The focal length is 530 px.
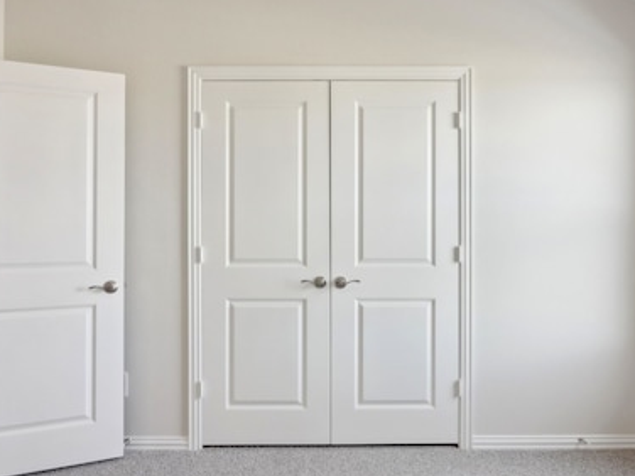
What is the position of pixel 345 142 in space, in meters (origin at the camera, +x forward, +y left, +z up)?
(2.82, -0.15, 0.51)

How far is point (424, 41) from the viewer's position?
2.82 m

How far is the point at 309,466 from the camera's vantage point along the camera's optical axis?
8.64 ft

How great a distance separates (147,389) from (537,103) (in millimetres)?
2593

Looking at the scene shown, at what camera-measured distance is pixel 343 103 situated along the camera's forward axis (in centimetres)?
282

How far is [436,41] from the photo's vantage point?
281cm

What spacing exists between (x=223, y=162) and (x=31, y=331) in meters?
1.24

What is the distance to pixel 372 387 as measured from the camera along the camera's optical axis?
285 centimetres

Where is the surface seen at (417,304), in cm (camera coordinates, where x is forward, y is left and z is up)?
(283, -55, -36)

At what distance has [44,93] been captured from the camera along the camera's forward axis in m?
2.67

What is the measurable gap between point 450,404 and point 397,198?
114cm

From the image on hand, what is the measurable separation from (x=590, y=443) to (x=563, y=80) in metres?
1.96

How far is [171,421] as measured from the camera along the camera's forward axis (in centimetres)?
291

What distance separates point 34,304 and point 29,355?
0.25 m

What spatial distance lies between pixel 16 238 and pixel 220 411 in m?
1.32

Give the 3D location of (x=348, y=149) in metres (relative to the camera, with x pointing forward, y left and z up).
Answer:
(2.82, -0.17, 0.47)

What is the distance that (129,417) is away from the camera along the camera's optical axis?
2923 mm

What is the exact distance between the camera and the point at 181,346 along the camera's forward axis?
2915mm
